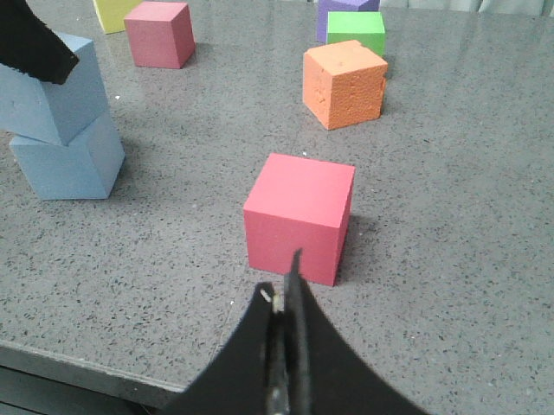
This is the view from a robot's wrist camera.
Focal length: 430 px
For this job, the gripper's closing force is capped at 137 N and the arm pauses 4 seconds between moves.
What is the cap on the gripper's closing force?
The gripper's closing force is capped at 137 N.
distance from camera to point <546, 245>? Round it. Don't use digits.
thirty-one centimetres
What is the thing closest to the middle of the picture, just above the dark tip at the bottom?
A pinkish-red cube
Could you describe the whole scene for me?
Colorful blocks are scattered over a speckled grey countertop, with two blue ones stacked at the left. A black part reaches in at the upper left by the stack, and a dark, blurry gripper tip points up from the bottom. More blocks sit toward the back edge.
Find which of point <347, 90> and the red cube at pixel <299, 216> lies farther from the camera.
point <347, 90>
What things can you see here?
There are yellow, green, purple, orange, blue and pinkish-red blocks on a speckled grey surface, along with some black gripper parts.
I'd like the distance from the camera to point <177, 172>. Round it. Don't use digits.
thirty-nine centimetres
